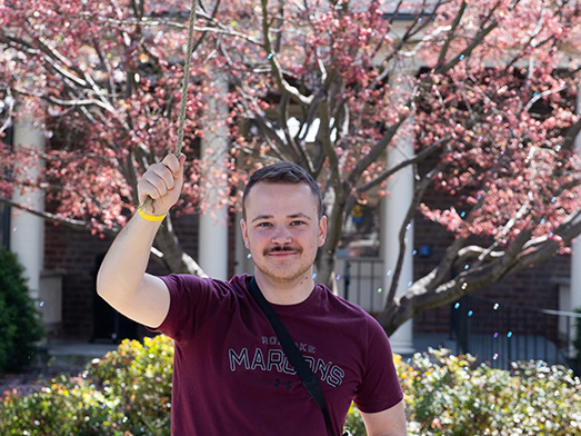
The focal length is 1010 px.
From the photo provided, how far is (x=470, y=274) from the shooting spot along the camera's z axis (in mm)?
7017

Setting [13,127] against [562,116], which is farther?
[13,127]

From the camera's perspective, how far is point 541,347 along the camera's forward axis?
42.5ft

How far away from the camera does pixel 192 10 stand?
2.52 metres

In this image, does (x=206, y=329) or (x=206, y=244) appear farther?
(x=206, y=244)

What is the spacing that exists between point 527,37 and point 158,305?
17.9 ft

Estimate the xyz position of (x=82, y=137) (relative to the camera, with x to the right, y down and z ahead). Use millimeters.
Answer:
(-1875, -727, 9079)

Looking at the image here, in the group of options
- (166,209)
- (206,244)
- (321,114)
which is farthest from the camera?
(206,244)

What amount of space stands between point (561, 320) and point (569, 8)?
654 cm

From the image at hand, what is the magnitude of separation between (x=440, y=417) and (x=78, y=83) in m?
3.25

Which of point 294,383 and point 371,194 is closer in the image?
point 294,383

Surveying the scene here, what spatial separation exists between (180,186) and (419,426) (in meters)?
4.29

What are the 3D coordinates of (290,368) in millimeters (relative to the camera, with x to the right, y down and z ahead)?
(0, 362, 2426)

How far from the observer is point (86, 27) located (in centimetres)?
645

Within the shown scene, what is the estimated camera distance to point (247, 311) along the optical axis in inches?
99.7

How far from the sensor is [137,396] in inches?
255

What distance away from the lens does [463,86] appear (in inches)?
269

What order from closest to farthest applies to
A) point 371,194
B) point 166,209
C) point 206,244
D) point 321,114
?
1. point 166,209
2. point 321,114
3. point 206,244
4. point 371,194

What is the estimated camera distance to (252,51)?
778cm

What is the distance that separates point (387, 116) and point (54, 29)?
2.33 metres

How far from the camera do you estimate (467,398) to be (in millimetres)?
6336

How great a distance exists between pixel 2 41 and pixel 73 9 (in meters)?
0.54

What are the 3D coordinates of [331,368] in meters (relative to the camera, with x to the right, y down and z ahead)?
(0.10, 0.37, 2.48)
